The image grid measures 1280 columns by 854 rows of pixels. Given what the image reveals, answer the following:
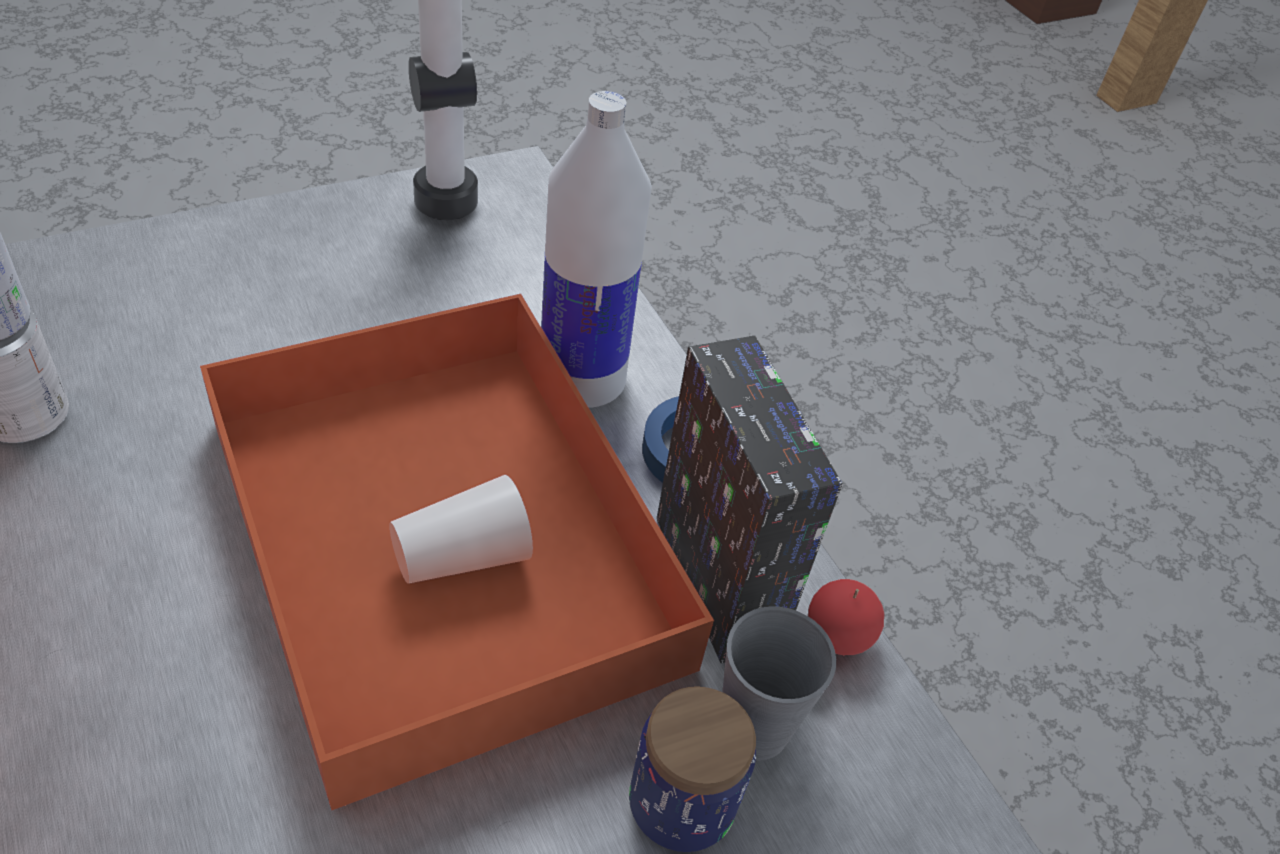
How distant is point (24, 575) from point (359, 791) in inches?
13.59

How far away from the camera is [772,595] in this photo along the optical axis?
33.73 inches

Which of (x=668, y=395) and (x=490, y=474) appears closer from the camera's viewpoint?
(x=490, y=474)

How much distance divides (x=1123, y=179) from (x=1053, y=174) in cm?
18.0

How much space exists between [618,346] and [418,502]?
23.4cm

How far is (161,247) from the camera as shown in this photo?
1187 mm

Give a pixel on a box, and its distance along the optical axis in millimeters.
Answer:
(743, 485), 795 millimeters

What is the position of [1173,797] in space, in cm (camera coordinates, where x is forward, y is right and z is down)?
(162.8, 77.8, 54.0)

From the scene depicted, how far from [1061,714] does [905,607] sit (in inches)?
10.98

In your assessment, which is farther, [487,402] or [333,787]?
[487,402]

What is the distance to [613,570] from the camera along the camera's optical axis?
3.153 feet

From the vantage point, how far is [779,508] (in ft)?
2.520

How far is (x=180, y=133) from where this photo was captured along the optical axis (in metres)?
2.475

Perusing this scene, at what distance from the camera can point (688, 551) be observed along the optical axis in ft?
3.076

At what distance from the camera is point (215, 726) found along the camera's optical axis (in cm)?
83.2

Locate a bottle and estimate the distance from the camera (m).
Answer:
(595, 251), 0.950 m

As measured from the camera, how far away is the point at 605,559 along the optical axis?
0.968 m

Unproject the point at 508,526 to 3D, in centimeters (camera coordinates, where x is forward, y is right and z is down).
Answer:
(90.4, -10.6, 8.1)

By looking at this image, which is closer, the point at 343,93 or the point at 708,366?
the point at 708,366
